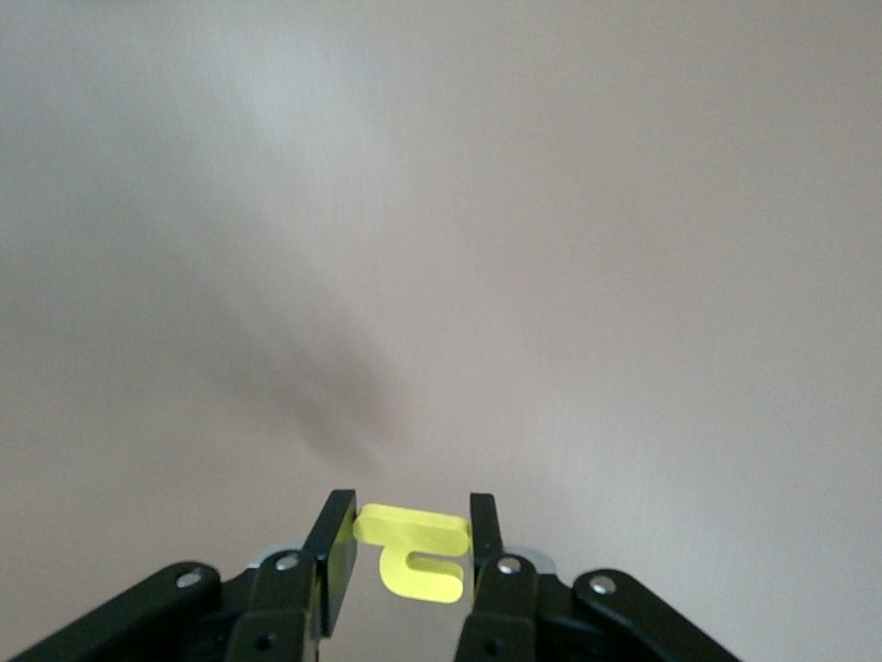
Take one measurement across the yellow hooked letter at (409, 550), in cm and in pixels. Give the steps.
True size ≈ 2.3 cm
Opposite edges: (402, 596), (416, 510)
Size in pixels = √((416 - 402)² + (596 - 510)²) = 87 px
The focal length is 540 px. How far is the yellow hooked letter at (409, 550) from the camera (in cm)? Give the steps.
Depth = focal length · true size / size in pixels = 540 · 2.3 / 87 = 14.3 cm
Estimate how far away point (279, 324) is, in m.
0.221
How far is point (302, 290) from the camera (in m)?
0.222
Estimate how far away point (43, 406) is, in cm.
21.3
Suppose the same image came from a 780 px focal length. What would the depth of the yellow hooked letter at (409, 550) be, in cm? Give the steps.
Depth = focal length · true size / size in pixels = 780 · 2.3 / 87 = 20.6 cm
